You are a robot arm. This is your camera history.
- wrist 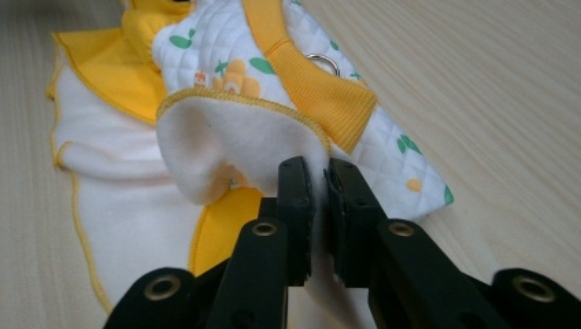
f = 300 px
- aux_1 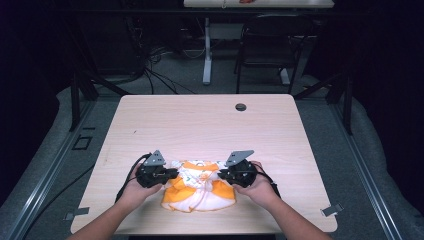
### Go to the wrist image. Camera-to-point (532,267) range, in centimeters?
14.4 centimetres.

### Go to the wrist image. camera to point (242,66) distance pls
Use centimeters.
10.8 centimetres.

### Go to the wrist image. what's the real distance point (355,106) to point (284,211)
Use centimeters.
4.7 centimetres.

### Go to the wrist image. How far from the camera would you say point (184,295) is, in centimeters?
5.2 centimetres.

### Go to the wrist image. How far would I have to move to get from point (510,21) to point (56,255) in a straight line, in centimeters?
33.2 centimetres.

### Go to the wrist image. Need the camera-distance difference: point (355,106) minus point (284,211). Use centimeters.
2.6 centimetres.

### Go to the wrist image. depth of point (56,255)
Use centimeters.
14.3 centimetres.

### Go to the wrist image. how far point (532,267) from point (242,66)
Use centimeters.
16.4 centimetres.

